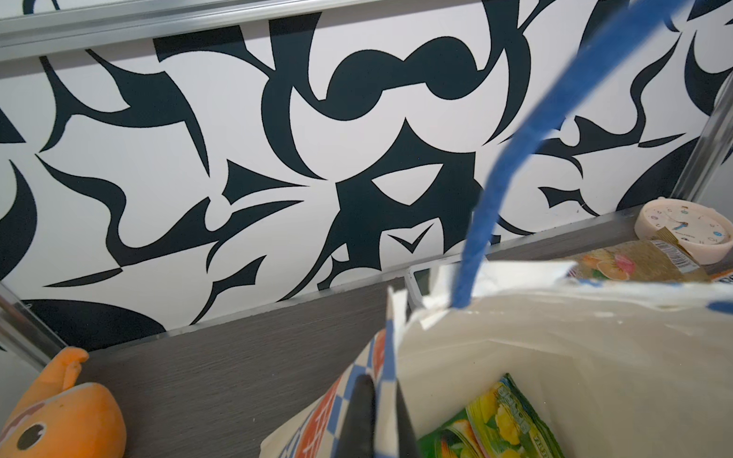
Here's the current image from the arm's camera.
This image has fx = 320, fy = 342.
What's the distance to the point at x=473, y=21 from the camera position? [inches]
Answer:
15.9 inches
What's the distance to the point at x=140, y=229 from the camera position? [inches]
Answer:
17.8 inches
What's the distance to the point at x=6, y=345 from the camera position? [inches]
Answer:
18.2 inches
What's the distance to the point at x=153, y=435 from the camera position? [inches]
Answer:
16.0 inches
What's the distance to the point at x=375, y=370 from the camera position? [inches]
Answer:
3.6 inches
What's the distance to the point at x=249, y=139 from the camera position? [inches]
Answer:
16.5 inches
